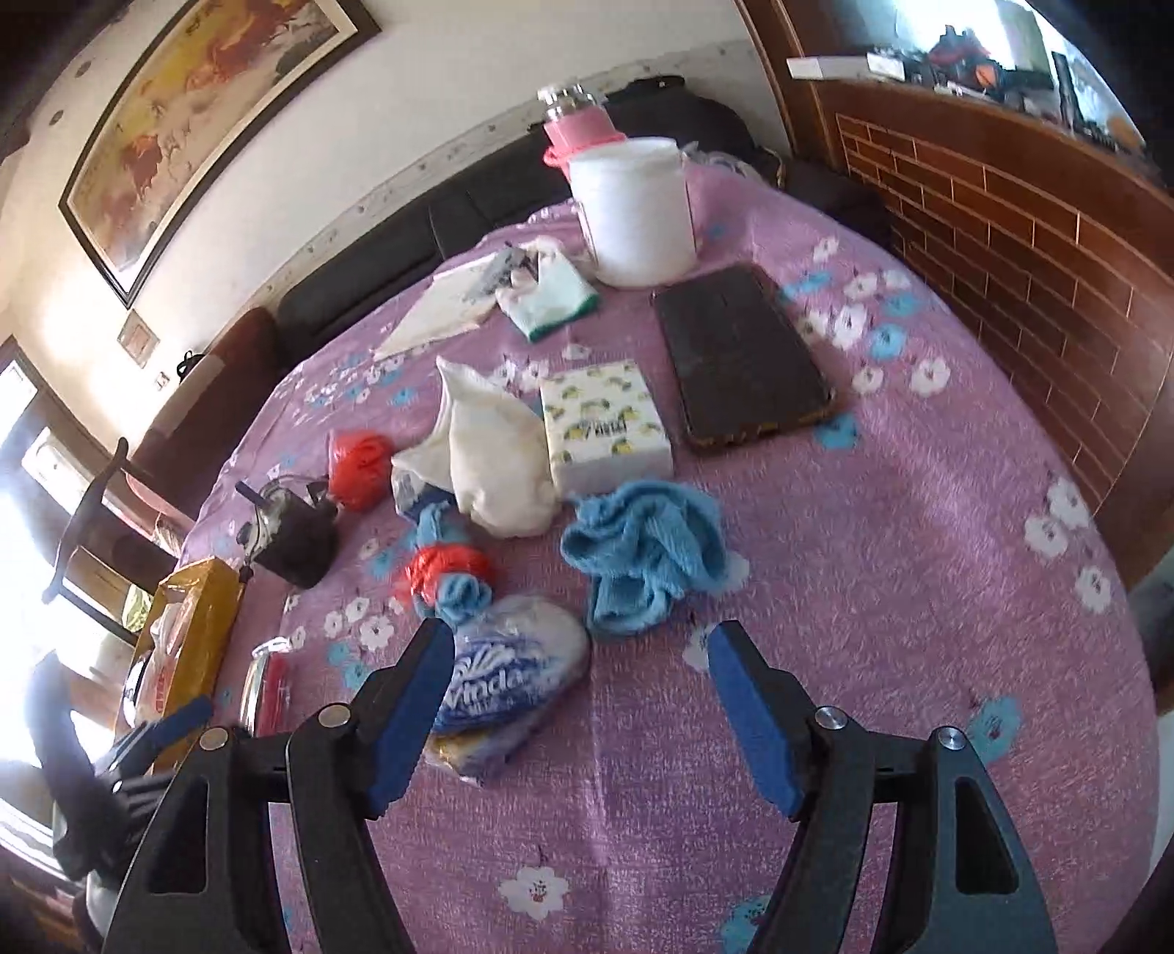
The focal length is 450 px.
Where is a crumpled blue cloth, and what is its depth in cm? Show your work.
Location: (645, 551)
Edge pixels: (584, 574), (723, 526)
Size in the image = sqrt((723 - 584)^2 + (574 - 526)^2) = 147 px
True size ≈ 5.3 cm
Depth = focal length * true size / size in the image = 450 * 5.3 / 147 = 16.2 cm
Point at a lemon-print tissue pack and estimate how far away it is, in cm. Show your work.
Location: (603, 425)
Edge pixels: (548, 438), (659, 416)
Size in the image = sqrt((659 - 548)^2 + (438 - 416)^2) = 113 px
True size ≈ 5.3 cm
Depth = focal length * true size / size in the image = 450 * 5.3 / 113 = 21.1 cm
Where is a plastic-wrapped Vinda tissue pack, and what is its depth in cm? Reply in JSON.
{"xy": [507, 676], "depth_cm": 15.4}
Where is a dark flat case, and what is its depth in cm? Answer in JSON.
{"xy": [741, 368], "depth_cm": 21.7}
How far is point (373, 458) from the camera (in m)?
0.294
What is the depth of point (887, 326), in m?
0.174
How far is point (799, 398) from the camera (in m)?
0.192
